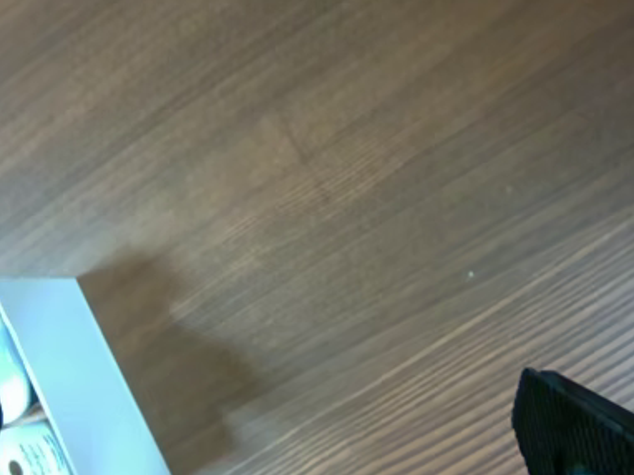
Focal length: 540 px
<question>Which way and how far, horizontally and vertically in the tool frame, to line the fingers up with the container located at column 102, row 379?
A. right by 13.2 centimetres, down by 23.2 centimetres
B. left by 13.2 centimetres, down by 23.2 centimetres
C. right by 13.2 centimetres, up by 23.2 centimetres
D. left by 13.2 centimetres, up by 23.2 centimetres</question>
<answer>B.</answer>
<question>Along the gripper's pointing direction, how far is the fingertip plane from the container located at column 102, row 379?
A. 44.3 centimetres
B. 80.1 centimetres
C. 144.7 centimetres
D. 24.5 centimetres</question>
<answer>D.</answer>
